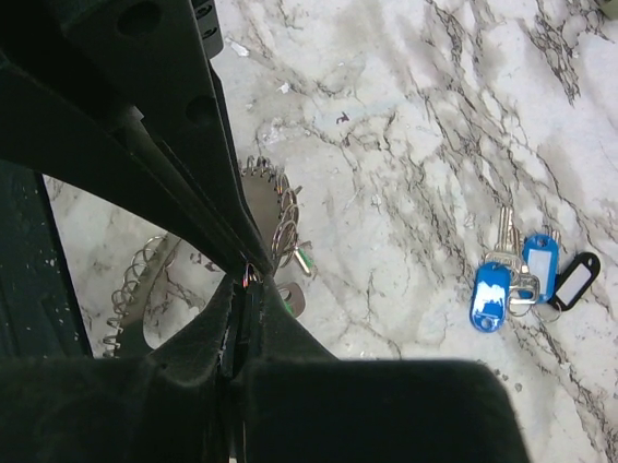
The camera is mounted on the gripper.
Estimate depth: the small blue key at 492,280. I need it in m. No need to be exact. Tell me briefly. 0.29 metres or so.
From the image, estimate how long the small blue key at 492,280 really is. I need it in m. No need to be exact. Tell me briefly. About 0.05 metres, I think.
Planning a pinch grasp: is the small blue key at 492,280 narrower than the 0.01 metres finger gap? (Y/N) N
